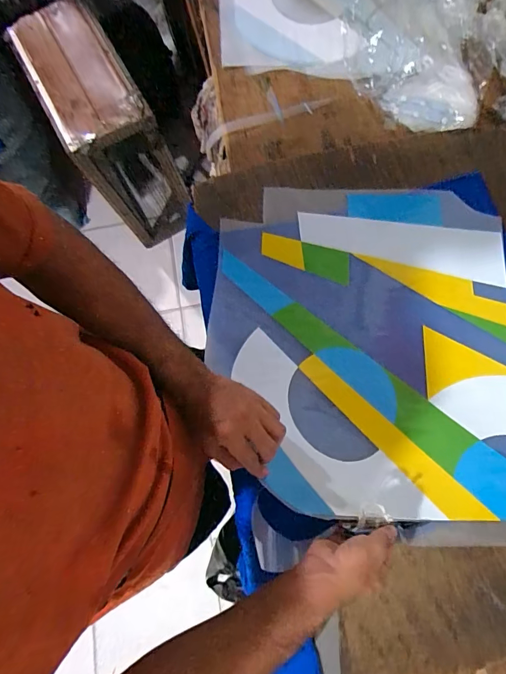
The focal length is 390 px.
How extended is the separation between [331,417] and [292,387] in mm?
71

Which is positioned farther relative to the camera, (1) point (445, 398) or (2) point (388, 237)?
(2) point (388, 237)

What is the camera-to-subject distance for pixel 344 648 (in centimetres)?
50.6

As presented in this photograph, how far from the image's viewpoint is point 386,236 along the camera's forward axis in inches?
25.10

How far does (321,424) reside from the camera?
54.7cm

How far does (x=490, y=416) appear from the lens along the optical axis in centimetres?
54.7

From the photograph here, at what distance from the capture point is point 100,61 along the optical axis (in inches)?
41.46

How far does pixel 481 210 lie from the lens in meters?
0.610

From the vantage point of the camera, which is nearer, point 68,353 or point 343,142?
point 68,353

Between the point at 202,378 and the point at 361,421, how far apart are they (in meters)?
0.247

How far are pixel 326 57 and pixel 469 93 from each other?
0.946 feet

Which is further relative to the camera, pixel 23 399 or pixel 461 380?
pixel 461 380

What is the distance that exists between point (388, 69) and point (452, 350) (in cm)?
51.1

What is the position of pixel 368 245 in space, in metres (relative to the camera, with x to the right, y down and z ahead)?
(0.204, -0.158, 0.651)

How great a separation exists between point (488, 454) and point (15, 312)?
0.594 metres

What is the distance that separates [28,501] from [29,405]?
62 mm

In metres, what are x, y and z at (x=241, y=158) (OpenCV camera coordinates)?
(-0.017, -0.334, 0.715)

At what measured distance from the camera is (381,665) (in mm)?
497

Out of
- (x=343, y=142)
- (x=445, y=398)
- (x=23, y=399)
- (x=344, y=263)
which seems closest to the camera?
(x=23, y=399)

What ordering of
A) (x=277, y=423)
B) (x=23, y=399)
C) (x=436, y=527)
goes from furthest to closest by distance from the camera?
(x=436, y=527) → (x=277, y=423) → (x=23, y=399)

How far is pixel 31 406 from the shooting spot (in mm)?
280

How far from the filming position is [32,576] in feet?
0.837

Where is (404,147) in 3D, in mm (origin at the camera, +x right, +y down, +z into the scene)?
(272, -337, 656)
